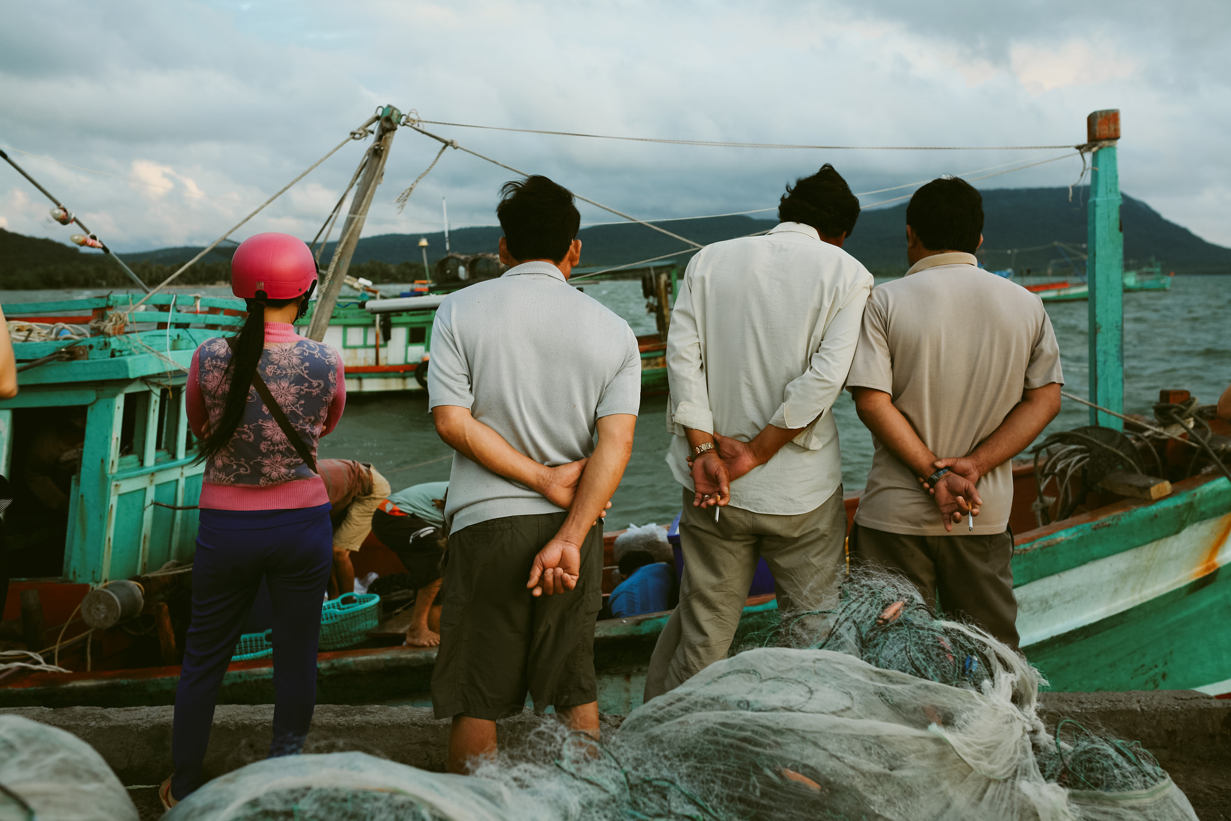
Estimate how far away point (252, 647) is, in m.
4.035
